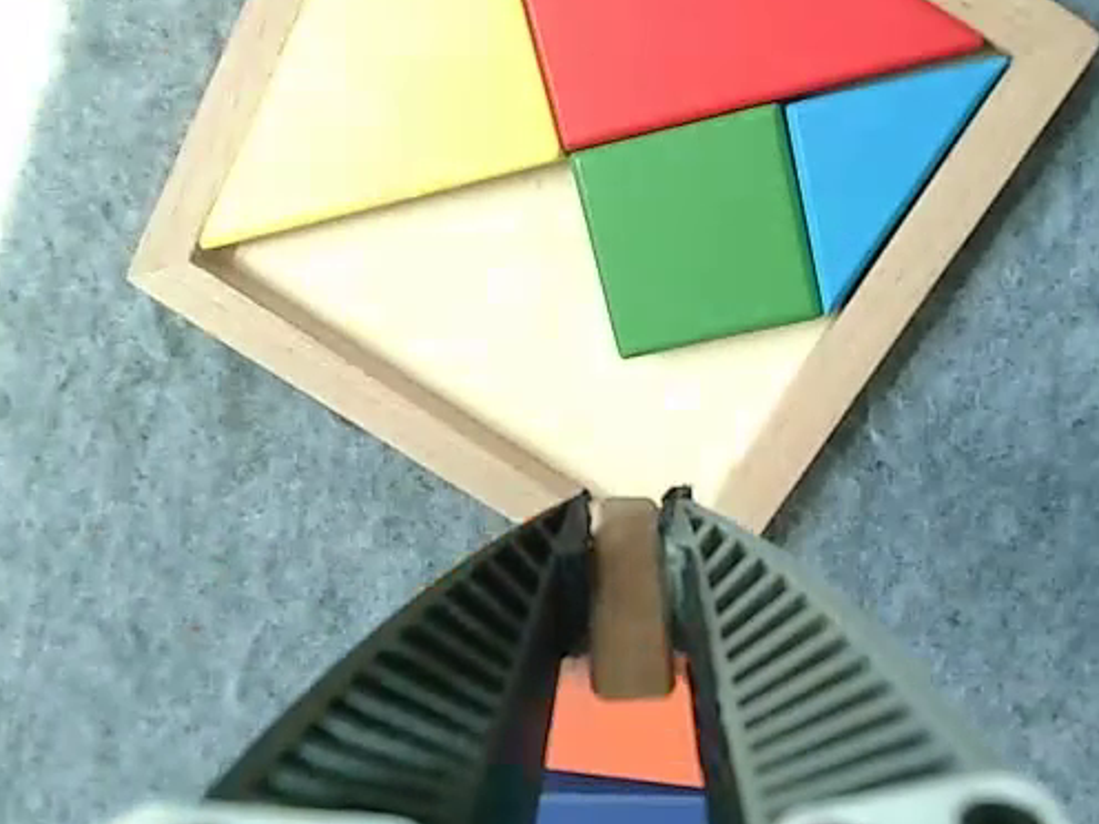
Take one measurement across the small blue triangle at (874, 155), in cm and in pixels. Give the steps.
Real size: about 2.4 cm
Endpoints: (798, 102), (921, 189)
Size in pixels = sqrt((921 - 798)^2 + (189 - 102)^2) = 151 px
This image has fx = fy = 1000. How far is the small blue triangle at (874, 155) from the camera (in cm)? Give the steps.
Distance from the camera = focal length * real size / size in pixels = 1000 * 2.4 / 151 = 15.9 cm
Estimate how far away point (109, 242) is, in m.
0.188
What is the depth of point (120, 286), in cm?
19.0
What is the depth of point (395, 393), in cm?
17.8
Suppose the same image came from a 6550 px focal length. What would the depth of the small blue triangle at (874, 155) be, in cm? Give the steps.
Distance from the camera = focal length * real size / size in pixels = 6550 * 2.4 / 151 = 104.1 cm
